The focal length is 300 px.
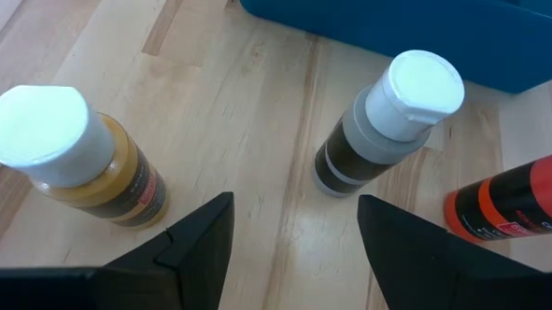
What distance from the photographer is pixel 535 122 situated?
0.229 metres

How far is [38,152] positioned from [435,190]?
20.7cm

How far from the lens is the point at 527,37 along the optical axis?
0.184 metres

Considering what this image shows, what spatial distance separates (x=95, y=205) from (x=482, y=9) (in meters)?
0.221

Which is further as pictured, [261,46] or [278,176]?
[261,46]

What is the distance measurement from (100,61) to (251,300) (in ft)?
0.596

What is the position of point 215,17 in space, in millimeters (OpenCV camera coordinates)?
(-46, -104, 226)

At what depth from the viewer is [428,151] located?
208 mm

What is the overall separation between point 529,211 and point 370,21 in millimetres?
143

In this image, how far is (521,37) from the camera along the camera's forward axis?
0.608 ft

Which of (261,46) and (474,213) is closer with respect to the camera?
(474,213)

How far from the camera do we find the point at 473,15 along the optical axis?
0.179 m

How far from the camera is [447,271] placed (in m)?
0.062

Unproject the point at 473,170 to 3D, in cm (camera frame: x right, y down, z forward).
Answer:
(13.4, 1.0, 20.7)

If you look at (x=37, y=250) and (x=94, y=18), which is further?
(x=94, y=18)

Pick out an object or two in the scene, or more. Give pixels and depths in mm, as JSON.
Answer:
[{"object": "yellow-brown bottle", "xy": [72, 160], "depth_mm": 83}, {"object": "dark olive bottle", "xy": [384, 122], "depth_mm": 109}]

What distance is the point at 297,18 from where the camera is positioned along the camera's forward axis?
0.722 ft

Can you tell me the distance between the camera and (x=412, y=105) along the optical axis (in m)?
0.097
